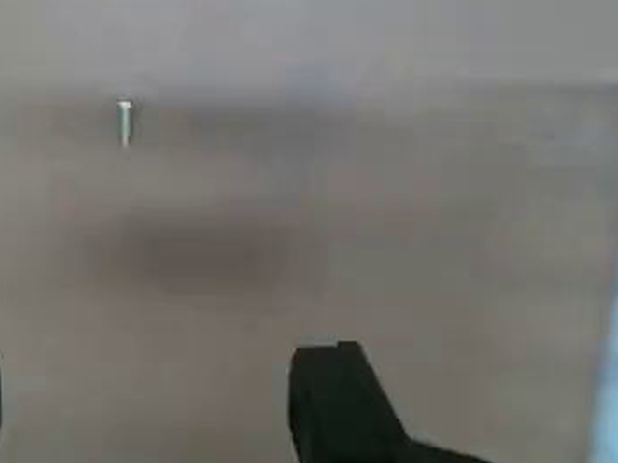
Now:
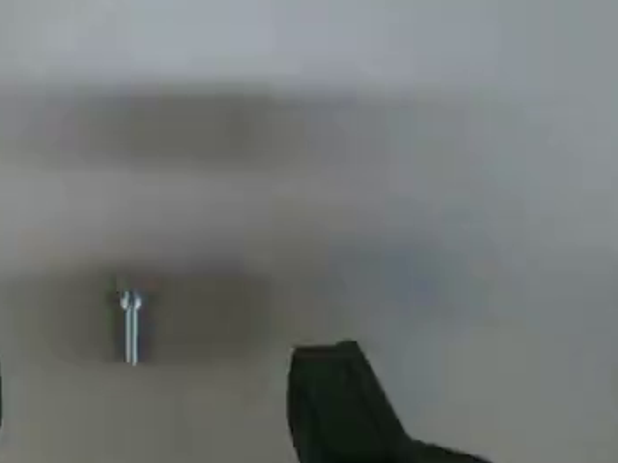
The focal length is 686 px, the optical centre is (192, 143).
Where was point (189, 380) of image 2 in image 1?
[162, 160]
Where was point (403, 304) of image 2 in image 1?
[302, 110]
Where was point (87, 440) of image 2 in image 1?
[94, 201]
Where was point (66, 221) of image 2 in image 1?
[82, 52]
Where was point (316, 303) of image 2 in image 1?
[246, 108]
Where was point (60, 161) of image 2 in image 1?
[79, 12]
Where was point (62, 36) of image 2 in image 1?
out of view
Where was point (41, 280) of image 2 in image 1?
[65, 92]
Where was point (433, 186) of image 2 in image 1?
[322, 31]
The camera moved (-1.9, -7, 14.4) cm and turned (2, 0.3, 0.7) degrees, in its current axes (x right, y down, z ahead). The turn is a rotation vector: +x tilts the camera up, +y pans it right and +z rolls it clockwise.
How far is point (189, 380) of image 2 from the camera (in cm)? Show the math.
Match in image 1: (162, 160)
Lens distortion: small
Corrected for the turn = (162, 160) rotated by (-2, -0.3, -0.7) degrees = (159, 184)
Shift in y = 184 - 380 = -196 px
Pixels from centre = 184 - 143 = 41 px
Depth = (focal length × move down - pixels from centre × move ahead) / shift = (686 × (-7) - 41 × 14.4) / (-196) = (-4802 - 590.4) / (-196) = -5392.4 / (-196) = 27.5 cm
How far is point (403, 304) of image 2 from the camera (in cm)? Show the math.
Match in image 1: (302, 110)
Lens distortion: small
Corrected for the turn = (302, 110) rotated by (-2, -0.3, -0.7) degrees = (298, 133)
Shift in y = 133 - 304 = -171 px
Pixels from centre = 133 - 143 = -10 px
Depth = (focal length × move down - pixels from centre × move ahead) / shift = (686 × (-7) - (-10) × 14.4) / (-171) = (-4802 - (-144)) / (-171) = -4658 / (-171) = 27.2 cm
